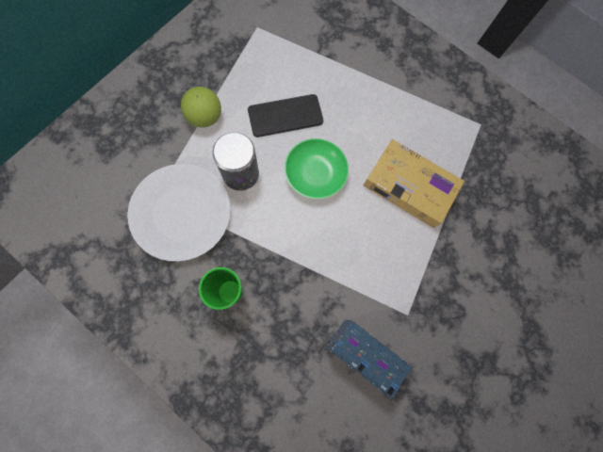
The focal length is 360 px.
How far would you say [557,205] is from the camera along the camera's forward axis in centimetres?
75.4

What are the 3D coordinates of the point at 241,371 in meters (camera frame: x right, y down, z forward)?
(-0.107, 0.261, 0.652)

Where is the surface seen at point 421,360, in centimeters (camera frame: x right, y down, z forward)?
(22.1, 24.7, 67.1)

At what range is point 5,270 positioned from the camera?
1.439 m

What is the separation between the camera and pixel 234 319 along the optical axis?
0.672m

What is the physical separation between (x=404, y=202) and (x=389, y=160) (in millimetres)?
89

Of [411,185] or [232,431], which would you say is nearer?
[232,431]

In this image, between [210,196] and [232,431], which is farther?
[210,196]

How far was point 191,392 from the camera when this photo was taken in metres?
0.641

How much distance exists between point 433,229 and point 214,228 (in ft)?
1.418

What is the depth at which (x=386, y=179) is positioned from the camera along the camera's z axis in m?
0.705

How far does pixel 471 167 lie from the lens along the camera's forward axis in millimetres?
766

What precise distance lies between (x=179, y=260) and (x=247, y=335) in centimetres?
18.6

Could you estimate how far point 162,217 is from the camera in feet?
2.312

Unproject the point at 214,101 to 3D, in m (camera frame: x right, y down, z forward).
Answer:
(-0.169, -0.242, 0.705)

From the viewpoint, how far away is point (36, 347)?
145.9cm

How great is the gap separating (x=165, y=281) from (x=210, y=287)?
4.57 inches

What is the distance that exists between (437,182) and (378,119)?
189mm

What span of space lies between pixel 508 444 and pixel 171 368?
612 millimetres

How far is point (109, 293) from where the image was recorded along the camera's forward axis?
2.210ft
